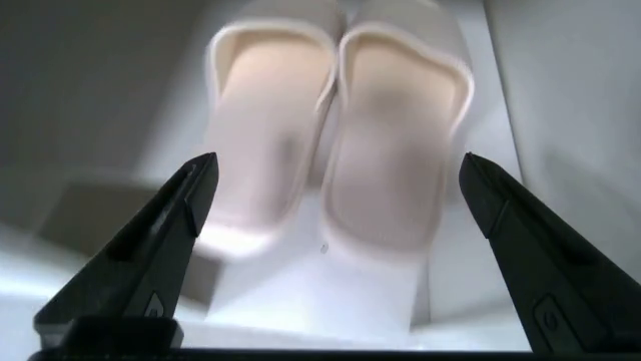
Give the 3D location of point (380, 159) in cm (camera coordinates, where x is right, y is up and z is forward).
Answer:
(3.7, 1.2, 20.2)

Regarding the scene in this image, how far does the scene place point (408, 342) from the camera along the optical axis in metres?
0.383

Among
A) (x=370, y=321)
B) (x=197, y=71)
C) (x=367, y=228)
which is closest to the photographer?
(x=367, y=228)

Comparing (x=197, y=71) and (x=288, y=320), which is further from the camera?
(x=288, y=320)

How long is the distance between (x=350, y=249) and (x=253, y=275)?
294 millimetres

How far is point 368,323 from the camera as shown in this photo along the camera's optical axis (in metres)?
0.396

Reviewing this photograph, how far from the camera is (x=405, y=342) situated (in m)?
0.383

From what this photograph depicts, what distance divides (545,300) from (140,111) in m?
0.265

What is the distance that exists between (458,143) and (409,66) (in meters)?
0.064

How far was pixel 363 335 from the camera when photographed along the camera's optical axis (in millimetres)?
390

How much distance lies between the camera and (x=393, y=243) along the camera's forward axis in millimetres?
179

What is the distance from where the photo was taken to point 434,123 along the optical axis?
0.700 feet

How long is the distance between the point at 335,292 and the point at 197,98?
287 millimetres

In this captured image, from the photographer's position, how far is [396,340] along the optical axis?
0.387 metres

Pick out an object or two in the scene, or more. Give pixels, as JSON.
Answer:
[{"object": "slippers", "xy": [341, 150]}]

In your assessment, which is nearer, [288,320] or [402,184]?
[402,184]

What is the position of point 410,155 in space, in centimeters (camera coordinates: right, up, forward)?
(5.6, 1.5, 20.3)

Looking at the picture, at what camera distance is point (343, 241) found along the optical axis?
178 mm
